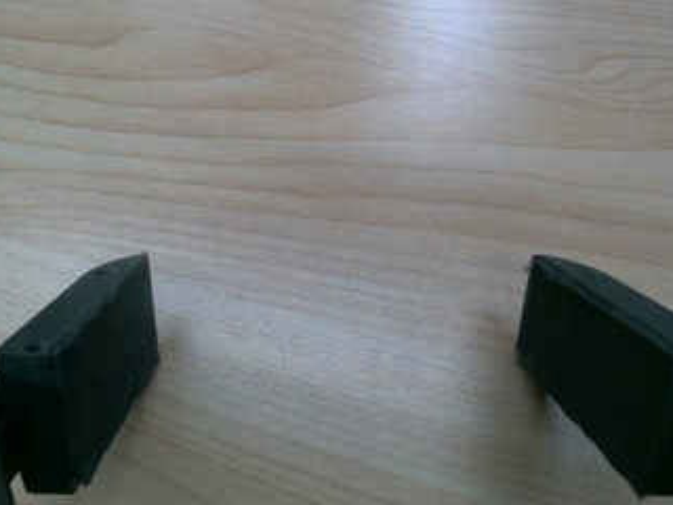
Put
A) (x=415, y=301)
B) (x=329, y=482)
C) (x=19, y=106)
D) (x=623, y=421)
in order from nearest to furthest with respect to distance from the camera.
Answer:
(x=623, y=421), (x=329, y=482), (x=415, y=301), (x=19, y=106)

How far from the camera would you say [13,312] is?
3.96 inches

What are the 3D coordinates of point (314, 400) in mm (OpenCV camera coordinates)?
(-5, 31, 97)

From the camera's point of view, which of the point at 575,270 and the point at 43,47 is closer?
the point at 575,270

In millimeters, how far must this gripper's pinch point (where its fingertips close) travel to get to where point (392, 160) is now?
39

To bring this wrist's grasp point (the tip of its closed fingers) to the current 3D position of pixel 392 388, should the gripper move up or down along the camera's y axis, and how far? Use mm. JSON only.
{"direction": "down", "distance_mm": 23}

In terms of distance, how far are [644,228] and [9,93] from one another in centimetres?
18.6

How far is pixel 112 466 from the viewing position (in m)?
0.09

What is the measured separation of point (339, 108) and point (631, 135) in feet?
0.28

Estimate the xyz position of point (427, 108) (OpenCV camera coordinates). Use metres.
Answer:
(0.027, -0.044, 0.141)

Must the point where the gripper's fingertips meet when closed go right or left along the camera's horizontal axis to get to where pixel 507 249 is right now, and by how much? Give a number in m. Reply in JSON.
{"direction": "right", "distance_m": 0.043}

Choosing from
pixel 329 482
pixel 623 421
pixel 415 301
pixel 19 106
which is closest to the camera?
pixel 623 421

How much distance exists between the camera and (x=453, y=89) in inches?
5.71

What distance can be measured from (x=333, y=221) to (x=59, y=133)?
3.33 inches

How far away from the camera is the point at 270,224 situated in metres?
0.12

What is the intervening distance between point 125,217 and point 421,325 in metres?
0.08

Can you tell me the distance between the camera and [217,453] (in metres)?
0.09

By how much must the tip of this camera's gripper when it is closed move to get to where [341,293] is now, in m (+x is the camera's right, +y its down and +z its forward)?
(0.001, 0.003, -0.003)

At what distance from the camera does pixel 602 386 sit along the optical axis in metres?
0.07

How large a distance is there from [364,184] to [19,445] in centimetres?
9.5

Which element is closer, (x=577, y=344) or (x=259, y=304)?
(x=577, y=344)

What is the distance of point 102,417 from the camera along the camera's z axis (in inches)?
2.63

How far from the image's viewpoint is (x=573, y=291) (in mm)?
78

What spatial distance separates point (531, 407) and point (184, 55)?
141 mm

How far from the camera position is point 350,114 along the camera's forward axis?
0.14 metres

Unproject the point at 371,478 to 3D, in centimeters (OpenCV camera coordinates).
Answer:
(0.7, 4.4, 9.0)

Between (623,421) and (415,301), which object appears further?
(415,301)
